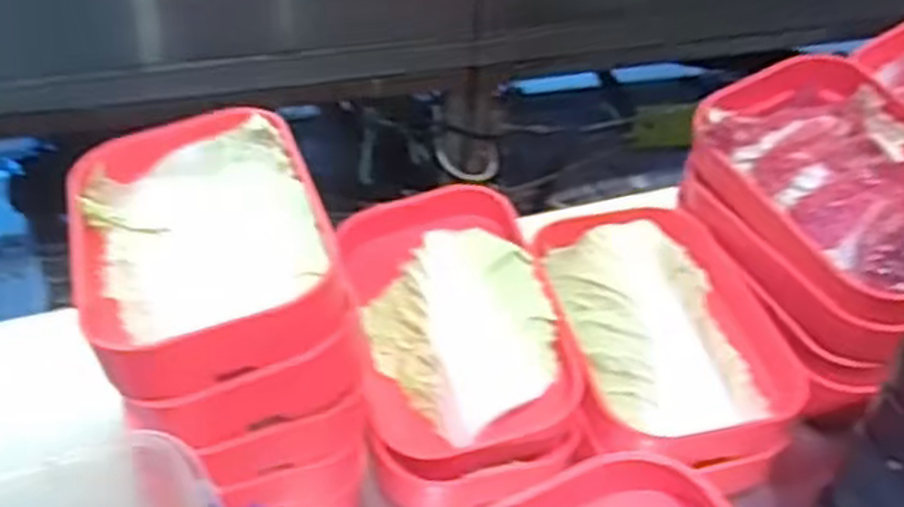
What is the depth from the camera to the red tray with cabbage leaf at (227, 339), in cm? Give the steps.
Opposite edges: (71, 290), (329, 218)
True span across the view ~ 13.9 cm
Span in the image = sqrt((329 - 71)**2 + (290 - 218)**2) = 268 px
Focal length ~ 940 px
Depth = focal length * true span / span in the image = 940 * 13.9 / 268 = 48.8 cm
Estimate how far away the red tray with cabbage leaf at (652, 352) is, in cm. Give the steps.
Opposite edges: (635, 208), (714, 464)
True span across the view ~ 17.0 cm
Span in the image = sqrt((714 - 635)**2 + (464 - 208)**2) = 268 px
Depth = focal length * true span / span in the image = 940 * 17.0 / 268 = 59.6 cm
